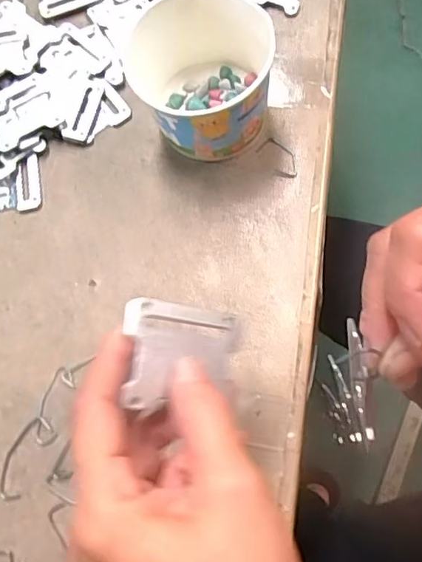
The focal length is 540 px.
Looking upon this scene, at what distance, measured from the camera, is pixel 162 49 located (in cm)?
39.1

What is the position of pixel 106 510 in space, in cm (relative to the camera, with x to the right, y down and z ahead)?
(-3.1, 7.0, 17.7)

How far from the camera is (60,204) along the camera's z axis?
15.56 inches

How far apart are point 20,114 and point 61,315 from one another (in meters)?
0.15

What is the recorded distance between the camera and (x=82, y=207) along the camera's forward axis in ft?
1.29

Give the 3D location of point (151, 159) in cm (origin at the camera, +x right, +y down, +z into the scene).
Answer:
(-4.1, -9.0, 39.5)

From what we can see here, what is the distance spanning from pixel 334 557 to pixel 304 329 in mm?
407

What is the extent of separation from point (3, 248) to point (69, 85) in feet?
0.43

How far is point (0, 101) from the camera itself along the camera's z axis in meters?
0.40

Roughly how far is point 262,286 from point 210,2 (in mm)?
189

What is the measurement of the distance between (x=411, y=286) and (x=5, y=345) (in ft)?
0.92

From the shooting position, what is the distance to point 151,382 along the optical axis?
217mm

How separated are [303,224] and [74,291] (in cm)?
16.1

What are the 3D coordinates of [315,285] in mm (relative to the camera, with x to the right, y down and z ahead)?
(71, 2, 355)

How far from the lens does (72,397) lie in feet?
1.16

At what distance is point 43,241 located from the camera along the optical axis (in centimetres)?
38.9

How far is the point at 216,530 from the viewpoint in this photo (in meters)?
0.17

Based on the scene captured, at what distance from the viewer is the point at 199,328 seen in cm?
23.3
